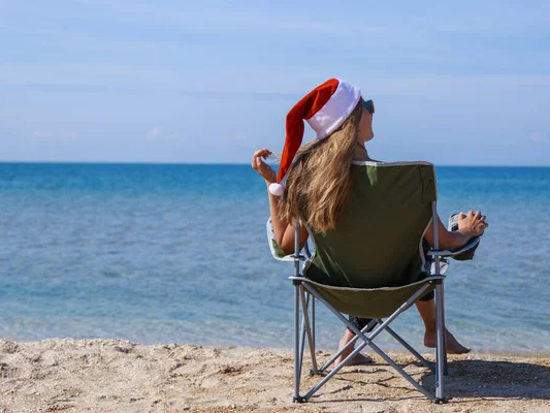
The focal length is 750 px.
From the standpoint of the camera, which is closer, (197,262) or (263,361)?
(263,361)

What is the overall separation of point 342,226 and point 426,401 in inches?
33.6

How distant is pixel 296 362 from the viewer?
10.6 ft

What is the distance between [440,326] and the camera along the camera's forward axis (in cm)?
313

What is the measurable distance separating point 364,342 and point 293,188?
719 millimetres

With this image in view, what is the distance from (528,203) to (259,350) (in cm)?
2238

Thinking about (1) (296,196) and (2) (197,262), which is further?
(2) (197,262)

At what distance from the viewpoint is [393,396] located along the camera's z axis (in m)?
3.31

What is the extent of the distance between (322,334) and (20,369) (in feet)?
7.93

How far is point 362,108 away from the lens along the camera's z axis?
10.4 feet

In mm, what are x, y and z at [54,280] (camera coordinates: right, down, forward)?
(-2458, 821, 8319)

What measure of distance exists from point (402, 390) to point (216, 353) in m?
1.43

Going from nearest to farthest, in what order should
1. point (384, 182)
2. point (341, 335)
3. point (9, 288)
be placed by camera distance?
point (384, 182)
point (341, 335)
point (9, 288)

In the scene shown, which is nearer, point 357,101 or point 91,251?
point 357,101

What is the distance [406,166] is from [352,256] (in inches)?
18.1

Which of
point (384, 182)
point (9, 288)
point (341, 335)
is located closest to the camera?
point (384, 182)

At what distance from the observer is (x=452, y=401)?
10.5ft

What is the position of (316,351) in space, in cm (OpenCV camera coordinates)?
(26, 91, 466)

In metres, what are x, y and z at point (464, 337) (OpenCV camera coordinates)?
(1.45, 1.00, 5.69)

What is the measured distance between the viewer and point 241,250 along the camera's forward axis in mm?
10974

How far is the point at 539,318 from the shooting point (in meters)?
6.24

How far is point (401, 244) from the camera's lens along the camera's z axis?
310 centimetres

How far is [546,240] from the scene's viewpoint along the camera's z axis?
12.5 m
